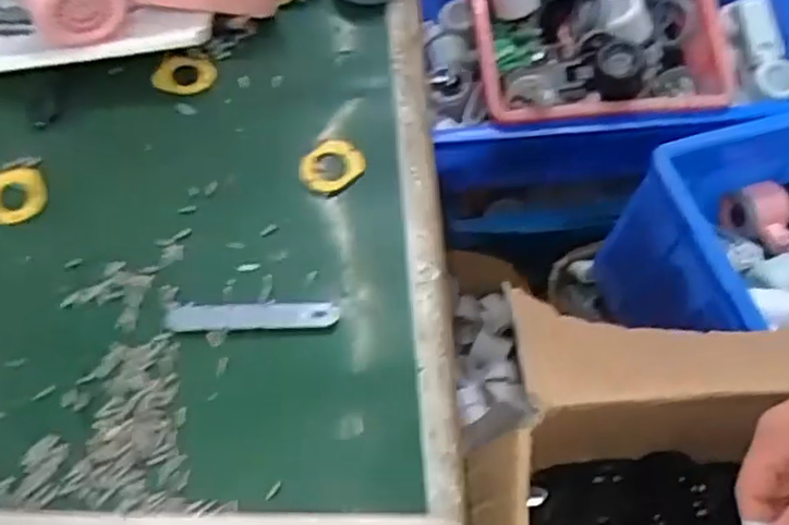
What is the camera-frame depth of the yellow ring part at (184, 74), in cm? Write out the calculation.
Opposite edges: (152, 74), (217, 79)
Physical size across the line of sight ≈ 4.4 cm
Apparent size = √((217 − 152)² + (79 − 74)²) = 65 px
Focal length ≈ 750 px
Distance from the camera = focal length × physical size ÷ apparent size = 750 × 4.4 ÷ 65 = 50.8 cm
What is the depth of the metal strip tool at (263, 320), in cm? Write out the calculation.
Opposite edges: (164, 320), (341, 316)
Physical size across the line of sight ≈ 10.2 cm
Apparent size = √((341 − 164)² + (320 − 316)²) = 177 px
Distance from the camera = focal length × physical size ÷ apparent size = 750 × 10.2 ÷ 177 = 43.2 cm
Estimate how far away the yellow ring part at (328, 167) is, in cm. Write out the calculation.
Opposite edges: (306, 189), (356, 146)
Physical size across the line of sight ≈ 4.2 cm
Apparent size = √((356 − 306)² + (189 − 146)²) = 66 px
Distance from the camera = focal length × physical size ÷ apparent size = 750 × 4.2 ÷ 66 = 47.7 cm
